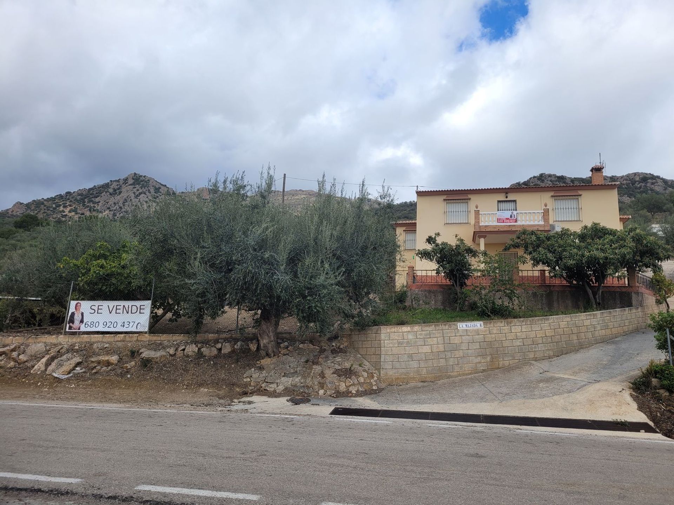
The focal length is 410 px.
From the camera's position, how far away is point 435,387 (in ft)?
40.4

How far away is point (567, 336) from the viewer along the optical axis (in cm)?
1458

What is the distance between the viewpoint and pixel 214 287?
448 inches

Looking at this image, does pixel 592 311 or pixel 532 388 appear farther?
pixel 592 311

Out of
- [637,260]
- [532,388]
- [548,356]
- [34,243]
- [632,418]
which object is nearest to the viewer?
[632,418]

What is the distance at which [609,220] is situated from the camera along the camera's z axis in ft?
73.8

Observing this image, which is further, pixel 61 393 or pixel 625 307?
pixel 625 307

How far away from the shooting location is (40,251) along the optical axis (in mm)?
17328

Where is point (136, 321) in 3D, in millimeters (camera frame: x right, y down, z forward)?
(-7064, 2441, 14445)

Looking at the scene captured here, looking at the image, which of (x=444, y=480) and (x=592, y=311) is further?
(x=592, y=311)

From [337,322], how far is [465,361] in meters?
4.42

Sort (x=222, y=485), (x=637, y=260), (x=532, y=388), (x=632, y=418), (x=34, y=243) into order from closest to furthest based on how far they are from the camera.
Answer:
(x=222, y=485) < (x=632, y=418) < (x=532, y=388) < (x=637, y=260) < (x=34, y=243)

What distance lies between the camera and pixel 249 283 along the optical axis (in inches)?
448

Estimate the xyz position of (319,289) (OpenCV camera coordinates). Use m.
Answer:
(-0.49, 1.03, 11.28)

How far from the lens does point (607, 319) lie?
1566 centimetres

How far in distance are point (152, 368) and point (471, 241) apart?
17.5 m

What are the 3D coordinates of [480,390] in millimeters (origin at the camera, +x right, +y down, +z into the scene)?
(4075, 3935, 11656)

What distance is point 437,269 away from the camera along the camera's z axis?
1831 centimetres

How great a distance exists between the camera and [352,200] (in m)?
13.6

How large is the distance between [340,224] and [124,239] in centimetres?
1002

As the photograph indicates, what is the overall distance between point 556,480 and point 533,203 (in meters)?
20.5

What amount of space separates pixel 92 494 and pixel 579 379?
12.1 metres

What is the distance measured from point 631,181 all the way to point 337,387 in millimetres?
76704
